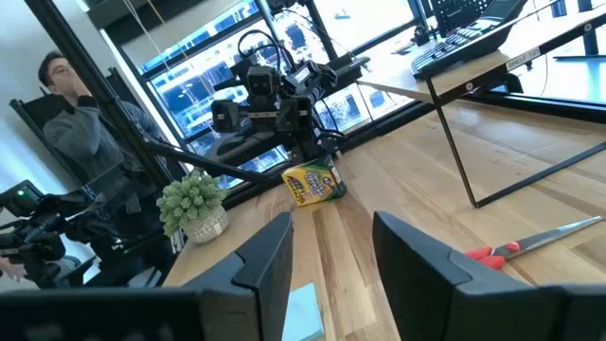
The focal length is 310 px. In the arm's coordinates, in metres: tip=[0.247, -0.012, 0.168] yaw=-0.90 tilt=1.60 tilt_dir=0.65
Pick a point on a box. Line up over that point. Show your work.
Box: pixel (312, 179)
Spot straight below the gripper: below the picture
Gap right in the picture ~ -0.064 m
Gap up in the picture ~ 0.428 m
Picture right, in the arm's axes = (cos(yaw), sin(yaw)) = (cos(-0.90), sin(-0.90)) = (0.622, -0.783)
Picture up, in the arm's axes = (-sin(yaw), cos(yaw)) = (0.783, 0.622)
Move = gap right * picture right + gap up * picture up = -0.064 * (0.622, -0.783) + 0.428 * (0.783, 0.622) = (0.295, 0.316) m
New position = tip + move = (0.247, -0.012) + (0.295, 0.316) = (0.542, 0.304) m
Distance to move = sqrt(0.295**2 + 0.316**2) = 0.432 m
Lined up already (within 0.02 m)? 0.432 >= 0.02, so no
